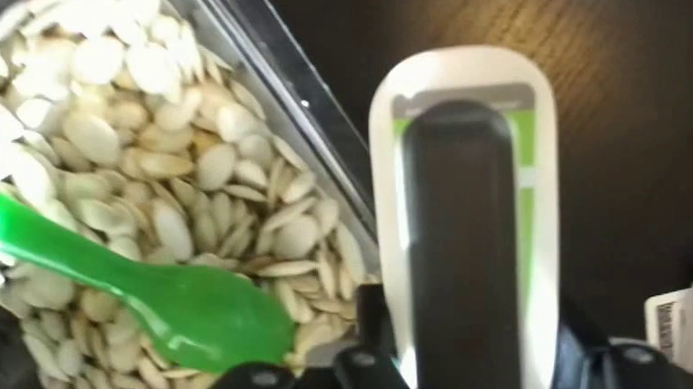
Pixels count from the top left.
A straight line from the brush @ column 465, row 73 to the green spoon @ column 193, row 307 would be 0.109 m long.
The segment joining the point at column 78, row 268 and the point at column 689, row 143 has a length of 0.241 m.
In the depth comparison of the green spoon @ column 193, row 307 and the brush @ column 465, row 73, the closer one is the brush.
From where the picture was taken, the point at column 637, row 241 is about 0.283 m away.
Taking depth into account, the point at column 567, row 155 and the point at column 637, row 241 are 0.050 m apart.
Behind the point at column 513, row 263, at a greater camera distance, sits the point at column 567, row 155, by 0.131 m.
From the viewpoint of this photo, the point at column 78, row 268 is 0.191 m away.
